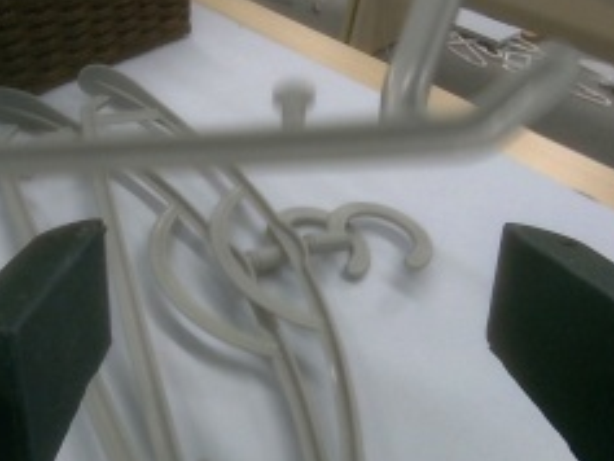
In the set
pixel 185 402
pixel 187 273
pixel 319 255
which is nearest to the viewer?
pixel 185 402

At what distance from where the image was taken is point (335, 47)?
22.94 inches

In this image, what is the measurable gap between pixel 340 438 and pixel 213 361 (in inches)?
2.75

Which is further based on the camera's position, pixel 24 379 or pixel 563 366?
pixel 563 366

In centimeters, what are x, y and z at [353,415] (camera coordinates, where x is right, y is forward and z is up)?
(2.1, 26.4, -8.5)

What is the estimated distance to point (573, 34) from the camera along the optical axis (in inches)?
58.47

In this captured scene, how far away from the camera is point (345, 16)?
179.9 centimetres

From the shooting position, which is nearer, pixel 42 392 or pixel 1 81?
pixel 42 392

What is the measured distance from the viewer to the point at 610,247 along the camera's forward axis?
393 millimetres

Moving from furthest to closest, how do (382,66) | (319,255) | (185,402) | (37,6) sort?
1. (382,66)
2. (37,6)
3. (319,255)
4. (185,402)

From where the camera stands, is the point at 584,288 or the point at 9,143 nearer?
the point at 584,288

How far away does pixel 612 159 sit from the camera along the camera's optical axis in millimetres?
1707

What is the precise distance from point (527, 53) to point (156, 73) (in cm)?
198.1

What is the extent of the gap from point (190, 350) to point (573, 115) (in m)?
1.862

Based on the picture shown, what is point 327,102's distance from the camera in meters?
0.472

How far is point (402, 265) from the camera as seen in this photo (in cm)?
34.9

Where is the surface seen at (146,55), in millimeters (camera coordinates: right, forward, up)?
(-141, 479, 154)

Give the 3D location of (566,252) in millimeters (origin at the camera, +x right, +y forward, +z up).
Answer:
(40, 93, -3)

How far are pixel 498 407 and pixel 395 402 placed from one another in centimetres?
5.2

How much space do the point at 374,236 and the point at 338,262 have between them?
0.036 meters

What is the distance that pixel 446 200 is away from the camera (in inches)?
15.83

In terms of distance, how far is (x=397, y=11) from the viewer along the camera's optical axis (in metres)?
1.940

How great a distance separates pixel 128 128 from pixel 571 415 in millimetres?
366
